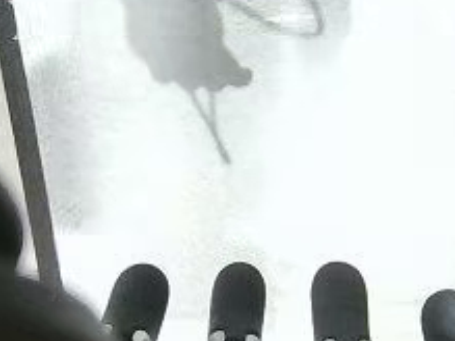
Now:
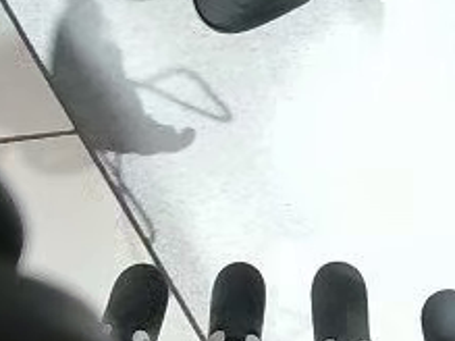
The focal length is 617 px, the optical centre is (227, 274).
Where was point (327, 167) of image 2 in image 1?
[230, 147]
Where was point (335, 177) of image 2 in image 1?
[234, 159]
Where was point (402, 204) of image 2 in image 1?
[284, 209]
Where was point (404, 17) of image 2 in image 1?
[350, 38]
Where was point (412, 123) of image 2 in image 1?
[320, 139]
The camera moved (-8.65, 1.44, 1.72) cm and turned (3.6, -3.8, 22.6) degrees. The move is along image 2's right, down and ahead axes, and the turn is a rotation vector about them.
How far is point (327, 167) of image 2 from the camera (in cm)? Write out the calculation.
Same point in image 1: (230, 147)
Lens distortion: small
Without the rotation = (230, 147) rotated by (-3.6, 3.8, -22.6) degrees = (229, 187)
Disparity in x = 229 - 327 = -98 px
Pixels from centre = 229 - 227 = 2 px
Depth = (focal length * move right - pixels from centre * move ahead) / disparity = (617 * (-8.65) - 2 * 1.72) / (-98) = (-5337.05 - 3.44) / (-98) = -5340.49 / (-98) = 54.5 cm
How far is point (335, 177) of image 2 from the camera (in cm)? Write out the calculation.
Same point in image 1: (234, 159)
Lens distortion: small
Without the rotation = (234, 159) rotated by (-3.6, 3.8, -22.6) degrees = (237, 196)
Disparity in x = 237 - 335 = -98 px
Pixels from centre = 237 - 227 = 10 px
Depth = (focal length * move right - pixels from centre * move ahead) / disparity = (617 * (-8.65) - 10 * 1.72) / (-98) = (-5337.05 - 17.2) / (-98) = -5354.25 / (-98) = 54.6 cm
